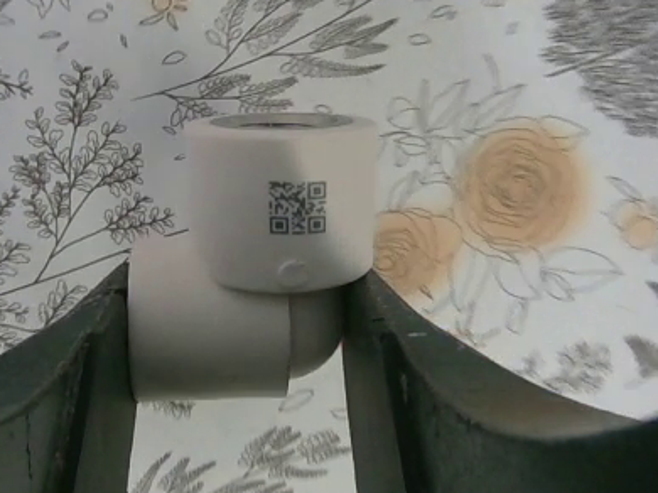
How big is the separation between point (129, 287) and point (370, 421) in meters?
0.049

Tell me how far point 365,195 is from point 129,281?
0.155ft

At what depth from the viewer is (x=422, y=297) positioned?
0.679 feet

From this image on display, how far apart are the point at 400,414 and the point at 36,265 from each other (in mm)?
131

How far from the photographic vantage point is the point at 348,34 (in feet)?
0.614

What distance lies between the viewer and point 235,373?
126mm

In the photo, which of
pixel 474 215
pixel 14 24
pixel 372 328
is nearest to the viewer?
pixel 372 328

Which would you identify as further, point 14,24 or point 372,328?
point 14,24

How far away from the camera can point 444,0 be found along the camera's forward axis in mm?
191

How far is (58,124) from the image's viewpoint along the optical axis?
17.5 cm

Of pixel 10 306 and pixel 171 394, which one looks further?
pixel 10 306

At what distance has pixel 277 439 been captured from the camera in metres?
0.206

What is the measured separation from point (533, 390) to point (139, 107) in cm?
13.4

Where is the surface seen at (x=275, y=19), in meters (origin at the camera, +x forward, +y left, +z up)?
(0.182, 0.015, 0.064)

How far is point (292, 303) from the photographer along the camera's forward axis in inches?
4.89

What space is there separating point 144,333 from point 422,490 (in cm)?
6.2

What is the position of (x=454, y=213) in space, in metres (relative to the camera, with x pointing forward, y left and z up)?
(0.204, -0.037, 0.010)

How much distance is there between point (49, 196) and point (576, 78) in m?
0.159

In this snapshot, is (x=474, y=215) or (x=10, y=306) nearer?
(x=10, y=306)

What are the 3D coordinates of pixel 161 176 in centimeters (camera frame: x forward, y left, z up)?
(18.4, 4.8, 2.0)

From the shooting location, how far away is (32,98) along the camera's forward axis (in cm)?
17.2

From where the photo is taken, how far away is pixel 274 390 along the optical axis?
0.131 m

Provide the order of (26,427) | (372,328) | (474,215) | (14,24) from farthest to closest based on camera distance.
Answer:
1. (474,215)
2. (14,24)
3. (372,328)
4. (26,427)
